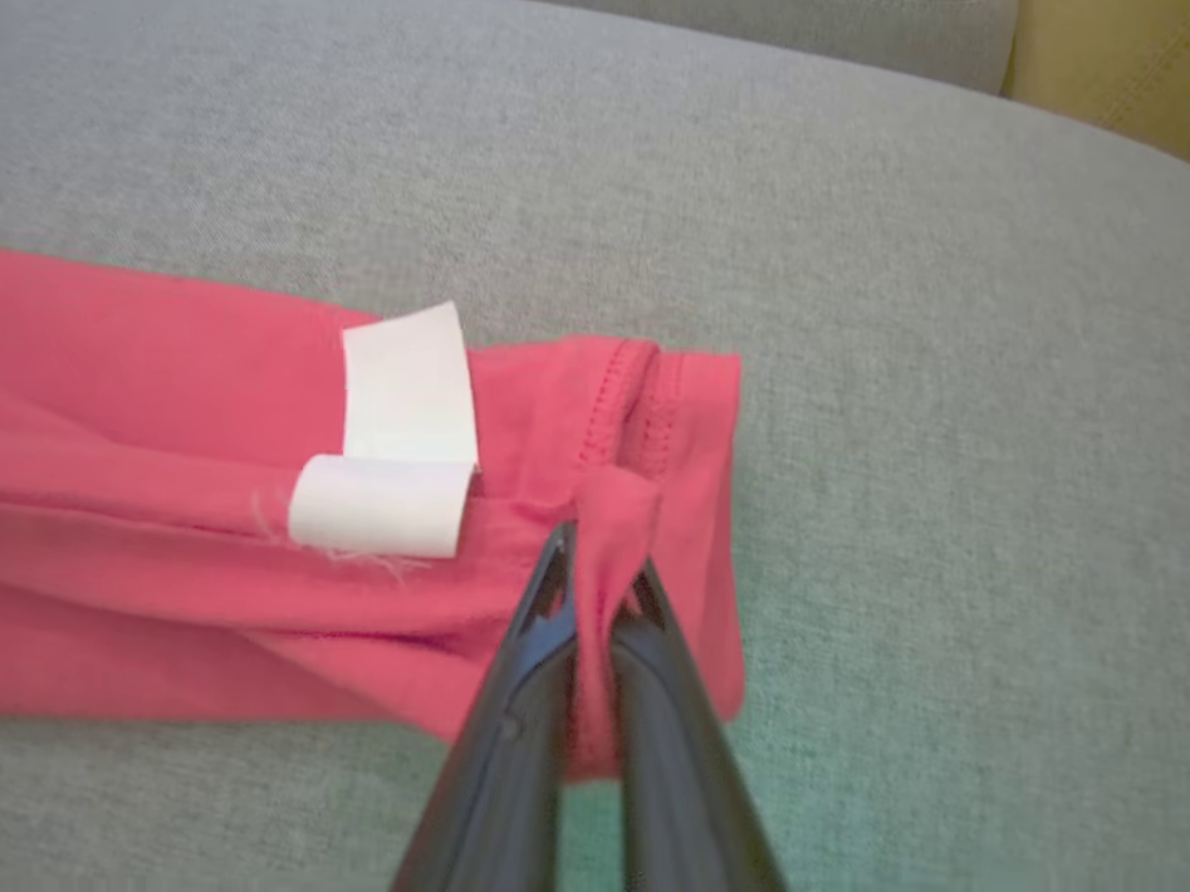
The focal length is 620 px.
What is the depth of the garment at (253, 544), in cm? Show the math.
Real span ≈ 9.6 cm
Endpoints: (239, 719), (274, 294)
Apparent span = √((274 − 239)² + (719 − 294)²) = 426 px
Depth = focal length × real span ÷ apparent span = 620 × 9.6 ÷ 426 = 14.0 cm
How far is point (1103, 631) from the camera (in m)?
0.152
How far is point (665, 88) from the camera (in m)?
0.215
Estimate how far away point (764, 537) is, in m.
0.150
